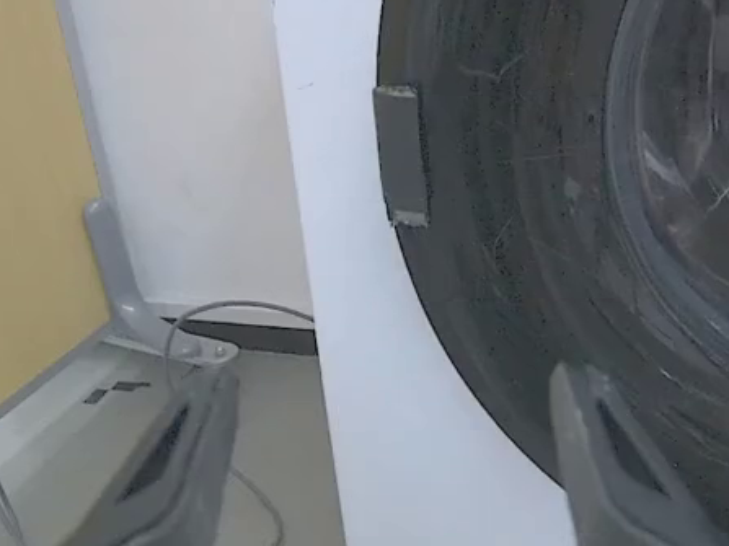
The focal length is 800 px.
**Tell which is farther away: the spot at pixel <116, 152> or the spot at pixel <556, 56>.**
The spot at pixel <116, 152>

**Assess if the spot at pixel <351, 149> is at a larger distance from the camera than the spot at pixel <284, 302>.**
No

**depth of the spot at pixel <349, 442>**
491 mm

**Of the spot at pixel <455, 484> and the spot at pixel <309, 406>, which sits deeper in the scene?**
The spot at pixel <309, 406>

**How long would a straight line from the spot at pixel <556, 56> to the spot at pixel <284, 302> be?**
850 mm

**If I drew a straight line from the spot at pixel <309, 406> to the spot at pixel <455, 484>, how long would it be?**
592 mm

